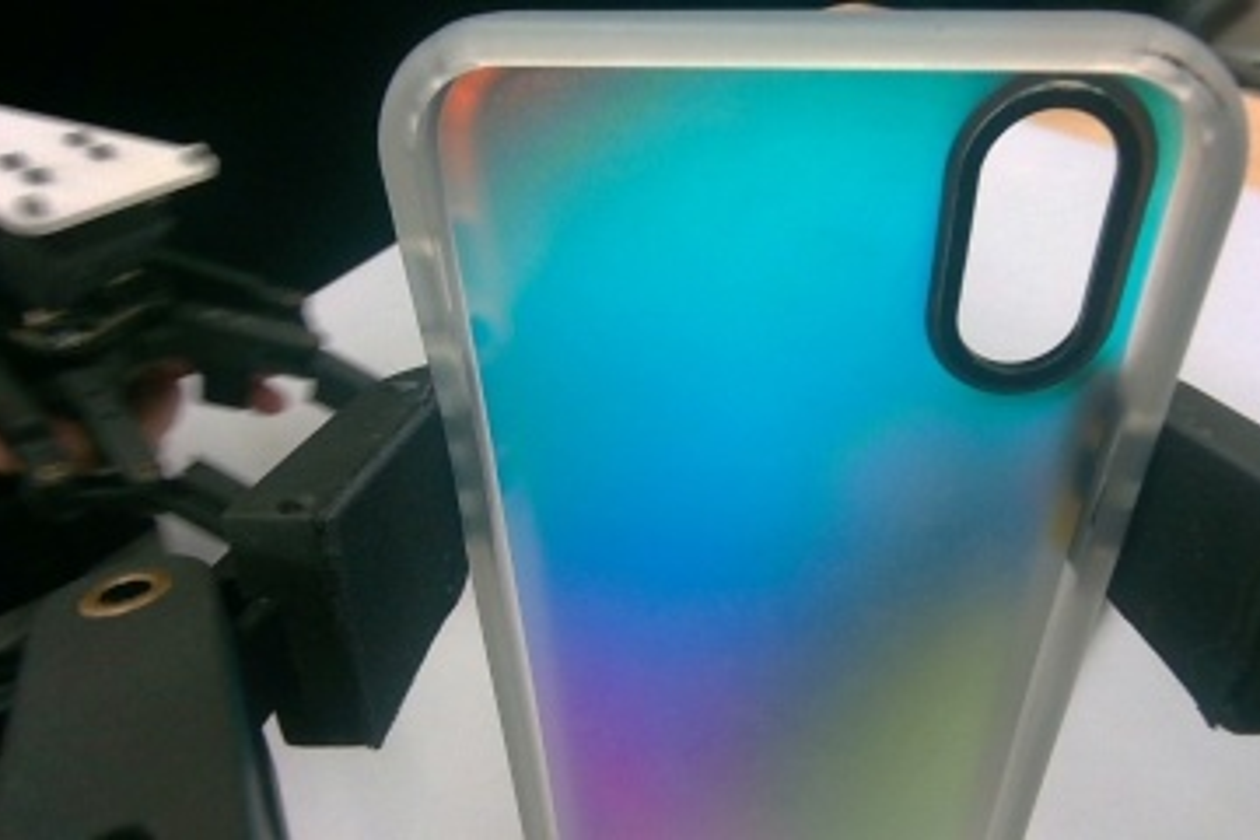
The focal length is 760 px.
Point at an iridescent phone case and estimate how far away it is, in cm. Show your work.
Position in the image: (813, 435)
Edge pixels: (446, 425), (1160, 425)
Size in the image = 1160 - 446 = 714 px
Physical size: about 7.7 cm
Distance = focal length * physical size / size in the image = 760 * 7.7 / 714 = 8.2 cm
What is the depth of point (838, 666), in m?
0.098
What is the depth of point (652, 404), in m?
0.082
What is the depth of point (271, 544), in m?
0.066
